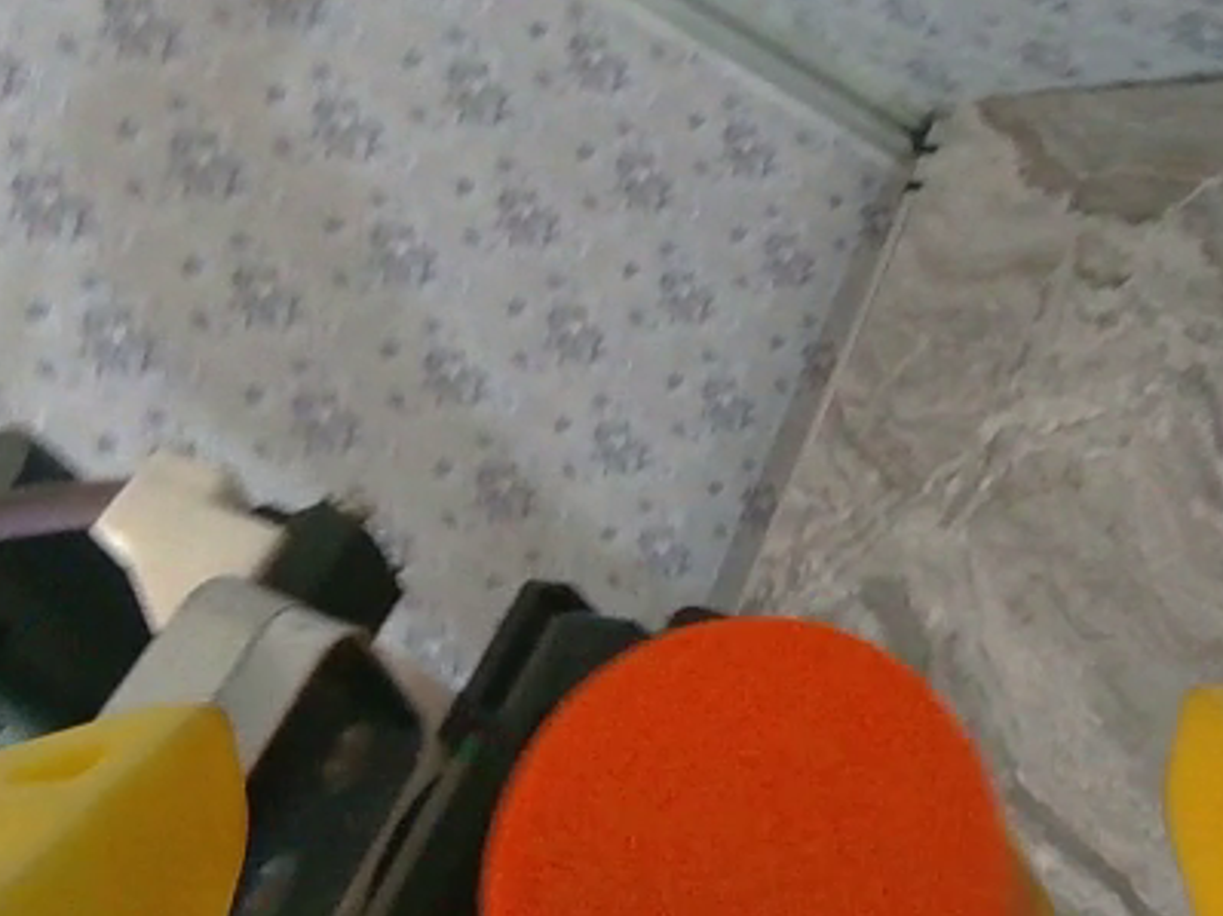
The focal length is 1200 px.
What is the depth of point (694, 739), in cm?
11.6
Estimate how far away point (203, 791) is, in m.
0.088
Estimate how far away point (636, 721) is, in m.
0.118
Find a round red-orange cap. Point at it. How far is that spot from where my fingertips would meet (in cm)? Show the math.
Where the fingertips would meet: at (704, 751), depth ≈ 9.3 cm
Round red-orange cap: at (749, 840), depth ≈ 10.9 cm
Ahead = object depth − fingertip depth = 10.9 − 9.3 = 1.6 cm
Right of the fingertips ≈ 0.4 cm
Down from the fingertips ≈ 1.4 cm
Straight-line distance = √(ahead² + right² + down²) = √(1.6² + 0.4² + 1.4²) = 2.2 cm
